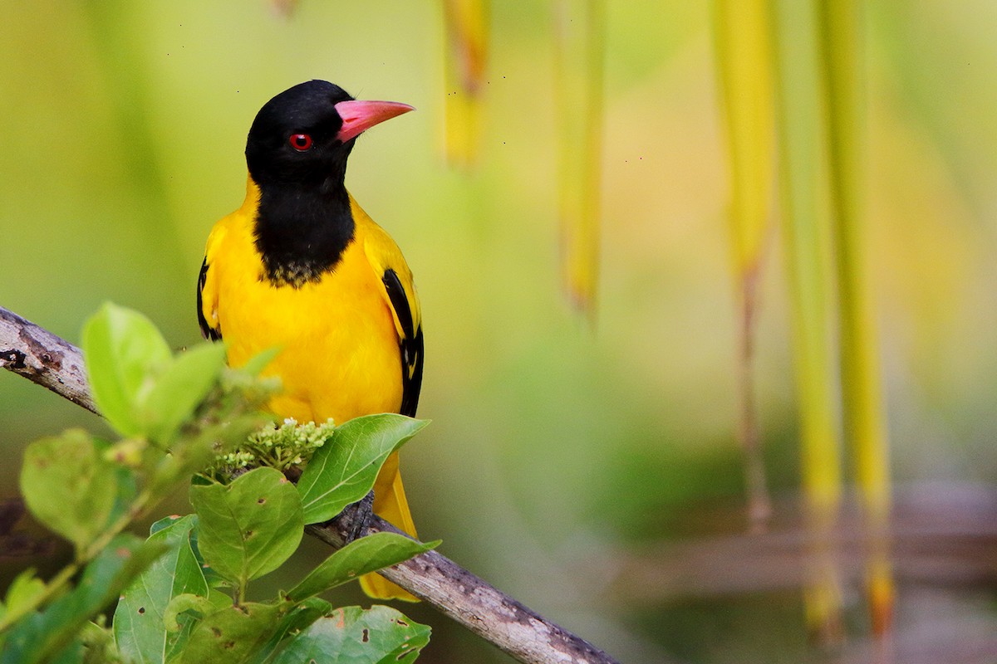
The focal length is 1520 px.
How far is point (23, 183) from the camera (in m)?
0.651
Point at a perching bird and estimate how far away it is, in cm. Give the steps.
Location: (317, 280)
Opposite edges: (277, 96), (385, 594)
Apparent size = √((385 − 277)² + (594 − 96)²) = 510 px
Physical size ≈ 17.5 cm
Depth = focal length × physical size ÷ apparent size = 1520 × 17.5 ÷ 510 = 52.2 cm
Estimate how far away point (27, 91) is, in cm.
65.1
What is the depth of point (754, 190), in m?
0.476
